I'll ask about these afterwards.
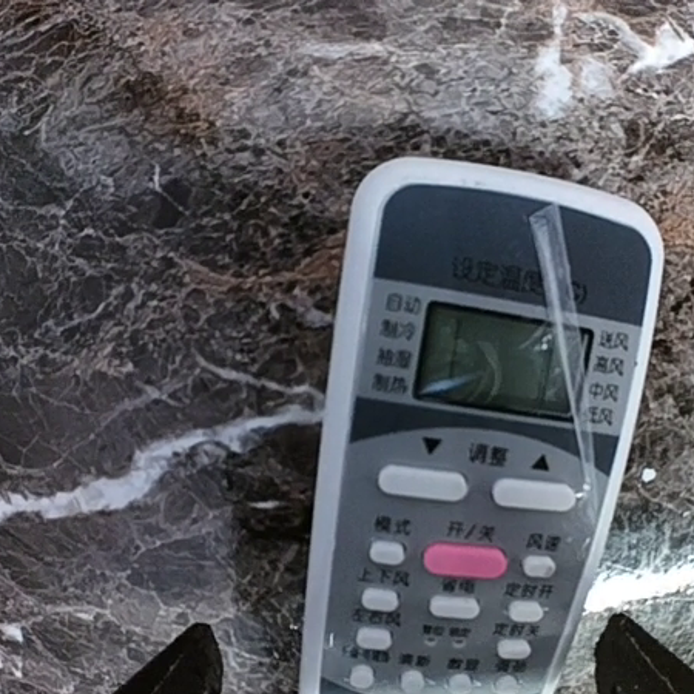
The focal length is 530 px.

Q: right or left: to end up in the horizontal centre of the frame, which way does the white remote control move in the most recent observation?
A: left
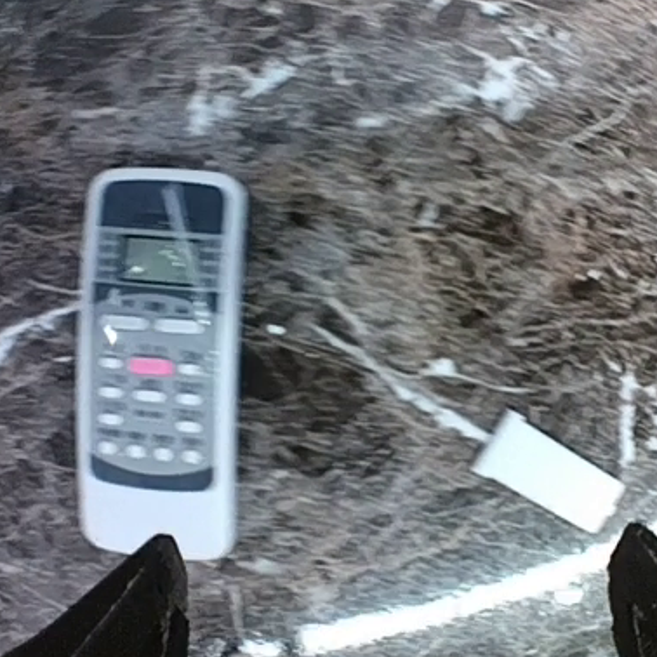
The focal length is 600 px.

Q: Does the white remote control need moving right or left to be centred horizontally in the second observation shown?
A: right
